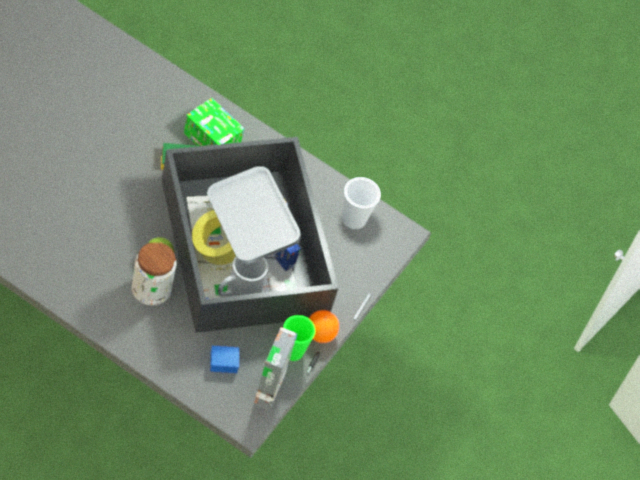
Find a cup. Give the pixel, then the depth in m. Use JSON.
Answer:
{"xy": [359, 202], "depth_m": 4.277}

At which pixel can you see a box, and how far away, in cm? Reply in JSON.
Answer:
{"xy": [275, 369], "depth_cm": 383.9}

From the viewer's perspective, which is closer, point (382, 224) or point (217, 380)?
point (217, 380)

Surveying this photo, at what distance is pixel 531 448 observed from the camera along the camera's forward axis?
4729mm

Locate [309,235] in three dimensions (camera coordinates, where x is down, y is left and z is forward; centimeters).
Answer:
(-1.0, 2.3, 418.2)

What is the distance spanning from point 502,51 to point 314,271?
1.486 meters

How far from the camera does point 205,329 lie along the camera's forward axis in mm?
4055

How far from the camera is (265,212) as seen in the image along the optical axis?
13.479 feet

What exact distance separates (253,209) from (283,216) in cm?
7.2

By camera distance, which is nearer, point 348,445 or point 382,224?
point 382,224

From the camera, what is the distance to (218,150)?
4188 mm

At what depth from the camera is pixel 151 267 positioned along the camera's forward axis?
3.973 meters

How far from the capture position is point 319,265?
4126 mm

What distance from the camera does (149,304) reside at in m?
4.068

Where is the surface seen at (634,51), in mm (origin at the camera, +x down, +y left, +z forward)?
(-549, -916, 5498)

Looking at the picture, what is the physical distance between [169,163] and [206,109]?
21.4 centimetres

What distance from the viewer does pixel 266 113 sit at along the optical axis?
516.2 centimetres

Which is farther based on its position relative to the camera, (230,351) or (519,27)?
(519,27)

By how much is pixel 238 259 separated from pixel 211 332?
0.559ft
